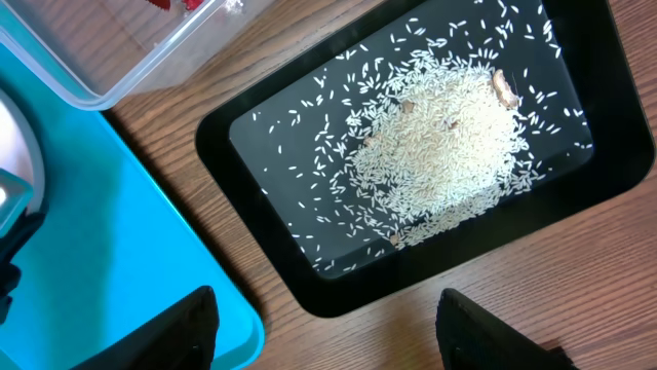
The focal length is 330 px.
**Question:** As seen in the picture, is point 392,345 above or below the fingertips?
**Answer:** below

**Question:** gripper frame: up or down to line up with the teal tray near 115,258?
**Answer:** down

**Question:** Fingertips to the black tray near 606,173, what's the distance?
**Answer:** approximately 26.7 centimeters

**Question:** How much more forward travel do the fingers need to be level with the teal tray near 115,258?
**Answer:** approximately 18.8 centimeters

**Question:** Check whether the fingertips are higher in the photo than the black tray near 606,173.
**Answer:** no

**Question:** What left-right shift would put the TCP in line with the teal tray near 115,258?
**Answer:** left: 20.5 centimeters

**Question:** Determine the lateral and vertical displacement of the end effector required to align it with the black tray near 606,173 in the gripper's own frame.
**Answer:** right: 21.2 centimeters; down: 2.5 centimeters

